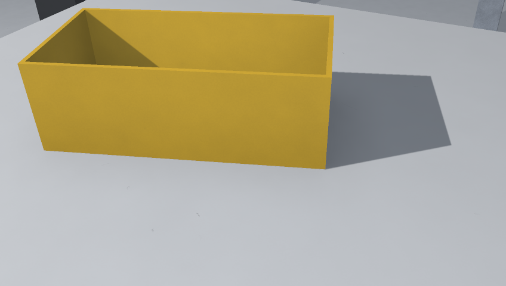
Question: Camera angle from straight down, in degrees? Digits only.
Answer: 56

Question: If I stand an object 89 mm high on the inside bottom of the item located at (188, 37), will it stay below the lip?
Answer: no

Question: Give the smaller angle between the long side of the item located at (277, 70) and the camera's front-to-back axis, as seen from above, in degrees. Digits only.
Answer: 81

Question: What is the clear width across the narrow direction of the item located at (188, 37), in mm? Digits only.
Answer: 82

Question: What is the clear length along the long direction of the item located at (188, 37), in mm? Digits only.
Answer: 165

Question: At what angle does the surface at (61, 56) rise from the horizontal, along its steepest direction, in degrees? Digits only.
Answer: 90

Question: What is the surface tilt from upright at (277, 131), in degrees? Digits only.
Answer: 0

